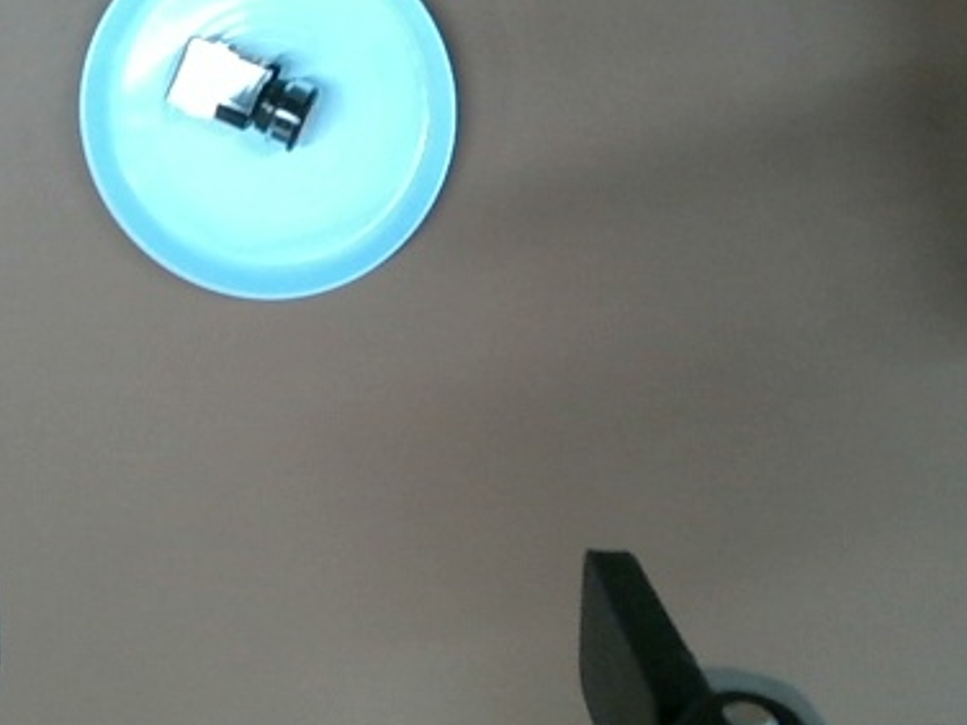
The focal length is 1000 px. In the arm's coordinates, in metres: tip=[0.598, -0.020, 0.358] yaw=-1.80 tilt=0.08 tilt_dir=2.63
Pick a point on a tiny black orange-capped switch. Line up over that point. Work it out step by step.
Tiny black orange-capped switch: pixel (250, 96)
Where the gripper would land: (345, 238)
Error right in the image ≈ -0.044 m
Error up in the image ≈ 0.074 m
Image right, in the arm's axes = (cos(yaw), sin(yaw)) = (cos(-1.80), sin(-1.80)) = (-0.227, -0.974)
Image up, in the arm's axes = (-sin(yaw), cos(yaw)) = (0.974, -0.227)
Move = error right × image right + error up × image up = -0.044 × (-0.227, -0.974) + 0.074 × (0.974, -0.227) = (0.082, 0.026) m
Target = tip + move = (0.598, -0.020) + (0.082, 0.026) = (0.680, 0.006) m
Distance to move = √(0.082² + 0.026²) = 0.086 m
Already lined up (within 0.02 m)? 0.086 ≥ 0.02, so no
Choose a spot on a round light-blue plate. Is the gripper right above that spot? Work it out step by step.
Round light-blue plate: pixel (379, 188)
Where the gripper would land: (345, 238)
Error right in the image ≈ 0.018 m
Error up in the image ≈ 0.025 m
Image right, in the arm's axes = (cos(yaw), sin(yaw)) = (cos(-1.80), sin(-1.80)) = (-0.227, -0.974)
Image up, in the arm's axes = (-sin(yaw), cos(yaw)) = (0.974, -0.227)
Move = error right × image right + error up × image up = 0.018 × (-0.227, -0.974) + 0.025 × (0.974, -0.227) = (0.020, -0.023) m
Target = tip + move = (0.598, -0.020) + (0.020, -0.023) = (0.618, -0.043) m
Distance to move = √(0.020² + (-0.023)²) = 0.030 m
Lined up (within 0.02 m)? 0.030 ≥ 0.02, so no
